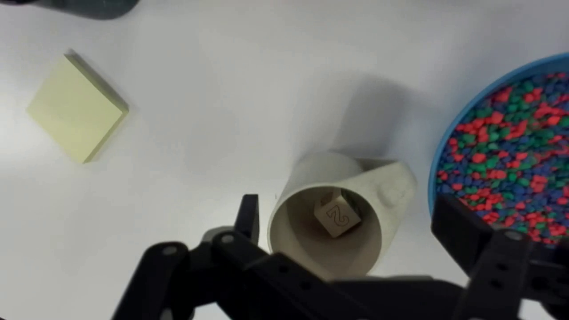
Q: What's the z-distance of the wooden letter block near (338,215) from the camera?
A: Roughly 29.4 cm.
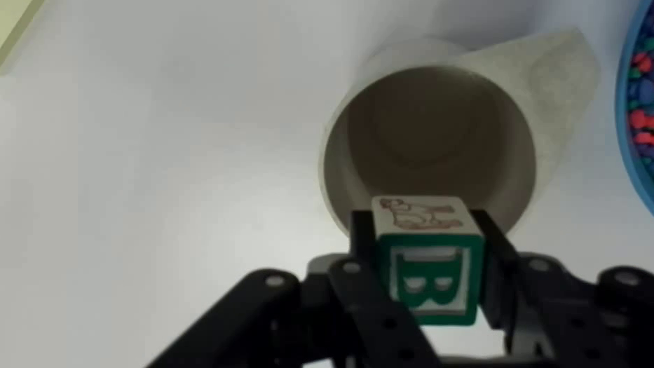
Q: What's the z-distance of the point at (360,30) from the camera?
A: Roughly 26.4 cm.
